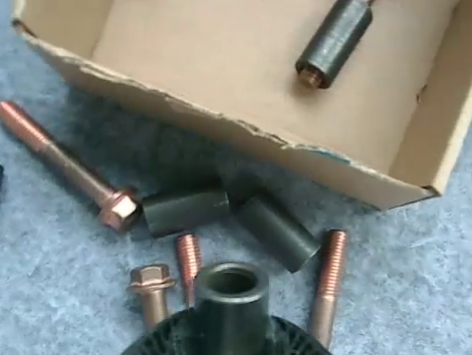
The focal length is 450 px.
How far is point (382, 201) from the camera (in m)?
0.184
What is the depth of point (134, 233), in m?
0.194
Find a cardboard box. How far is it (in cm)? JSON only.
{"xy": [203, 65], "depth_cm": 19.6}
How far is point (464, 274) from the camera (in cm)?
20.0
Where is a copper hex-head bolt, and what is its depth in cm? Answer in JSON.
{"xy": [119, 206], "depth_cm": 18.0}
